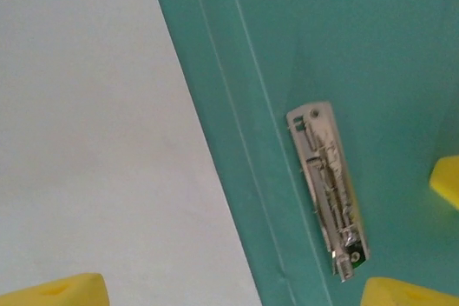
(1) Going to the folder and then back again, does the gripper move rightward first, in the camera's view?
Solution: Yes
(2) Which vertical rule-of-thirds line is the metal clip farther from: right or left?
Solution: Left
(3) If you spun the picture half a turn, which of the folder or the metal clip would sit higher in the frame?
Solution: The metal clip
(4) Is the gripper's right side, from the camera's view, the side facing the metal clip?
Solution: Yes
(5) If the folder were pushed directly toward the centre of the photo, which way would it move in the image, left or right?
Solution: Left
